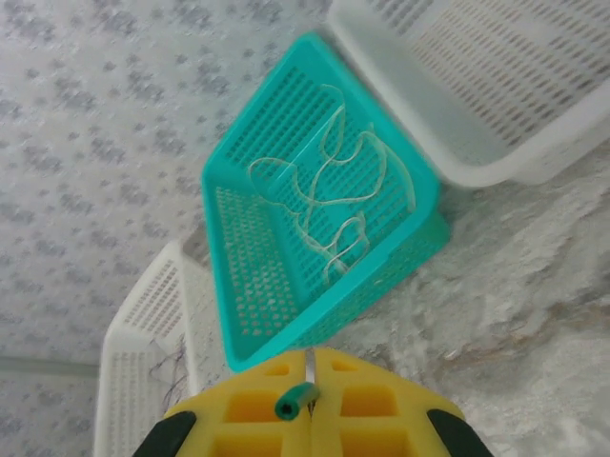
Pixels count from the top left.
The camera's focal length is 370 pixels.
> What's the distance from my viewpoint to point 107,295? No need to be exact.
75 cm
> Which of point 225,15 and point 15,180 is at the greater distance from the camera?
point 15,180
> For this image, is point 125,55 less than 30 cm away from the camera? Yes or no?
no
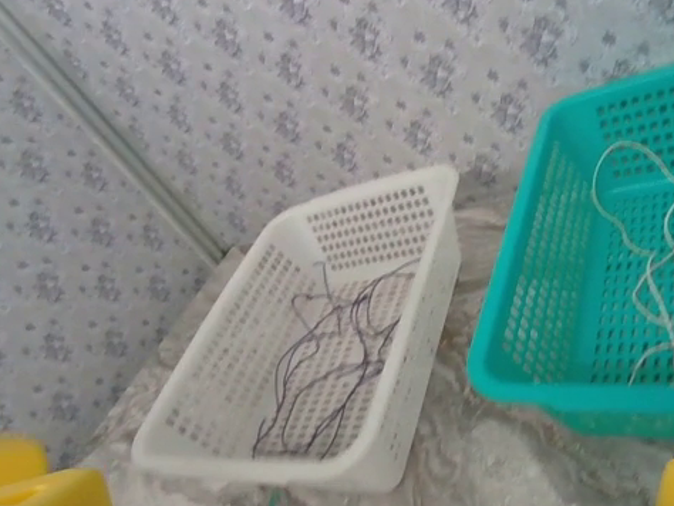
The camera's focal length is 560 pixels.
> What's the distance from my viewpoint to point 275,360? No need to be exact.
63 cm
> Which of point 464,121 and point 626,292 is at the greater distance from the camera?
point 464,121
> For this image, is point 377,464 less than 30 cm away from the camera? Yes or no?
no
